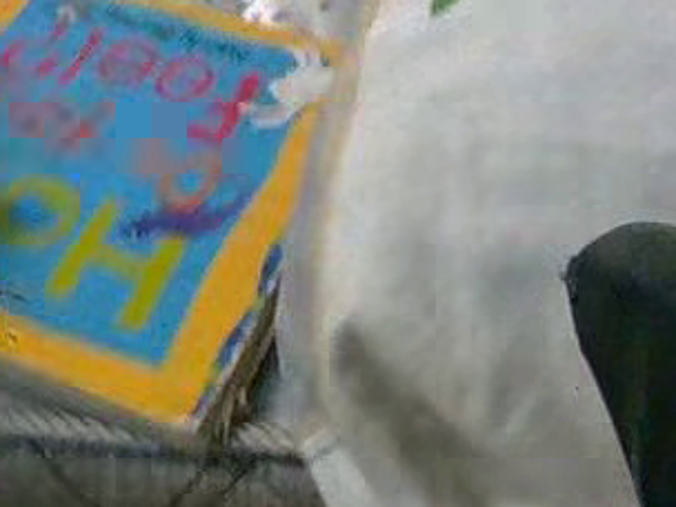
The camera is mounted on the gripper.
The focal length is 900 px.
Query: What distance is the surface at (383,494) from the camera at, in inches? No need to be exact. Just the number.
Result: 9
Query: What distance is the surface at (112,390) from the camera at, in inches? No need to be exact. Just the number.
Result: 11
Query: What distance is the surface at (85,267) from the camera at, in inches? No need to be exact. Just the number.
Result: 12
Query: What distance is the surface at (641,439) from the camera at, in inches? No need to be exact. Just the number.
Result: 4
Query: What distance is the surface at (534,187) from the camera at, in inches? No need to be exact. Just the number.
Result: 7
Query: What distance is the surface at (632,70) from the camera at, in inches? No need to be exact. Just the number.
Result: 7
